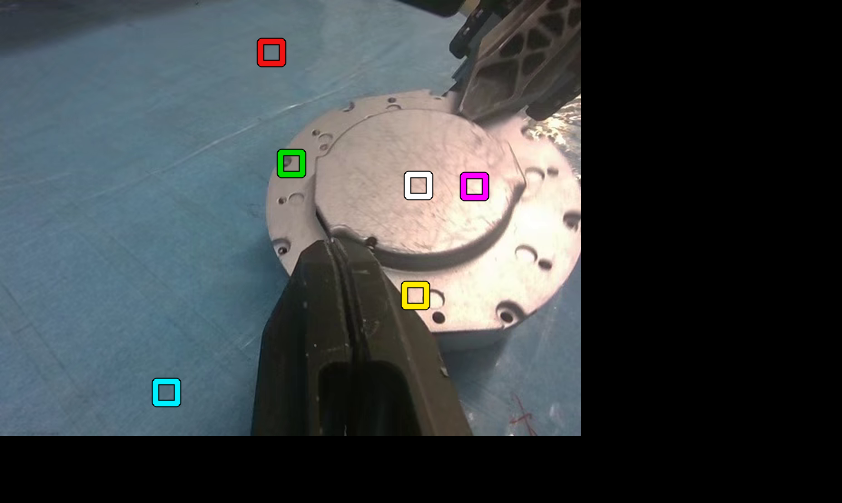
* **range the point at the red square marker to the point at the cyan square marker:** 0.282 m.
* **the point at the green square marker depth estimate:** 0.133 m.
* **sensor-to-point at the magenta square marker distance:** 0.108 m.
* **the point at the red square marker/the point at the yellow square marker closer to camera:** The point at the yellow square marker.
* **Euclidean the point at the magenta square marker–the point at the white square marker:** 0.016 m.
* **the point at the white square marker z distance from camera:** 0.110 m.
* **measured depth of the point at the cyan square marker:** 0.110 m.
